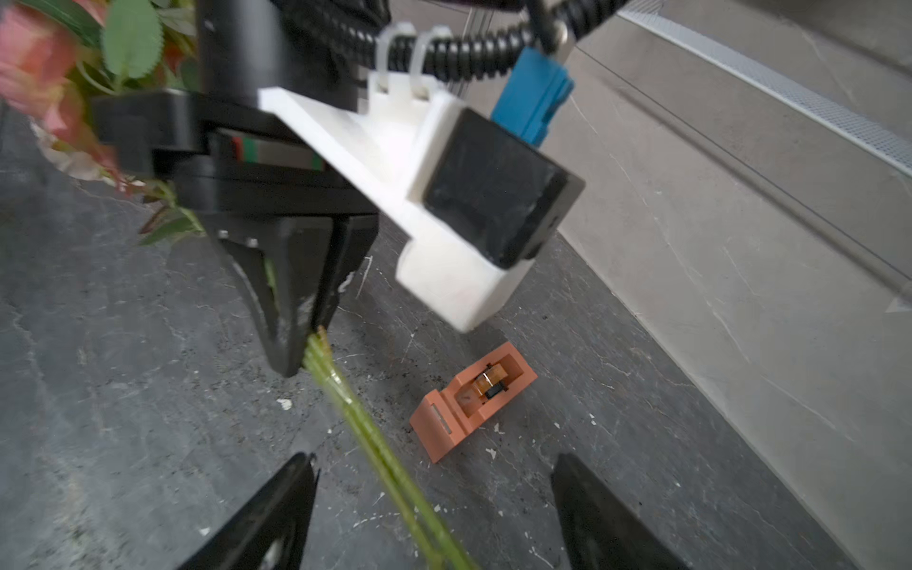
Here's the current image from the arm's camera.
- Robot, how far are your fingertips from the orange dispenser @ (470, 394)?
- The gap is 20.6cm.
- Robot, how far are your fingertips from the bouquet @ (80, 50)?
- The gap is 25.0cm.
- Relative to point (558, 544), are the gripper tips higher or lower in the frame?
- In the frame, the gripper tips appear higher than point (558, 544).
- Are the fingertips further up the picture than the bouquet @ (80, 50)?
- No.
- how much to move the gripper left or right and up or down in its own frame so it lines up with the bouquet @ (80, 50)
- To line the gripper up with the bouquet @ (80, 50) in its own frame, it should move 18.1cm to the left and 11.5cm up.
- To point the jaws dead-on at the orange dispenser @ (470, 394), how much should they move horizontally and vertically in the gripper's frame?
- It's 2.6cm to the right and 12.7cm down in the gripper's frame.
